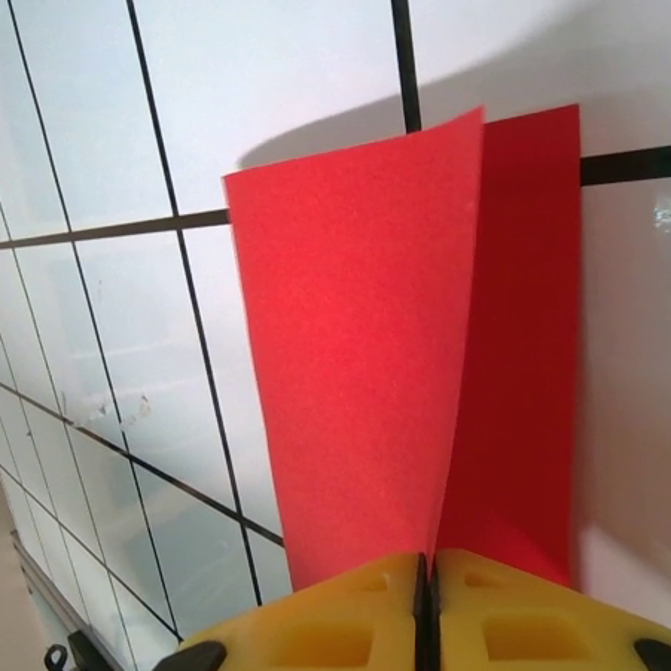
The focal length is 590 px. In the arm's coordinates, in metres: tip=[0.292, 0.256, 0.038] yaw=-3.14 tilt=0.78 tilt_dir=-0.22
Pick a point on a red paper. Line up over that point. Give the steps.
Red paper: at (360, 261)
Going straight down, the gripper lands at: (511, 521)
Gap right in the picture ≈ -0.036 m
Gap up in the picture ≈ 0.045 m
Picture right, in the arm's axes = (cos(yaw), sin(yaw)) = (cos(-3.14), sin(-3.14)) = (-1.000, -0.002)
Picture up, in the arm's axes = (-sin(yaw), cos(yaw)) = (0.002, -1.000)
Move = gap right · picture right + gap up · picture up = -0.036 · (-1.000, -0.002) + 0.045 · (0.002, -1.000) = (0.036, -0.045) m
Goal = tip + move = (0.292, 0.256) + (0.036, -0.045) = (0.328, 0.211) m
Length of the move = √(0.036² + (-0.045)²) = 0.058 m
Already lined up (within 0.02 m)? 0.058 ≥ 0.02, so no
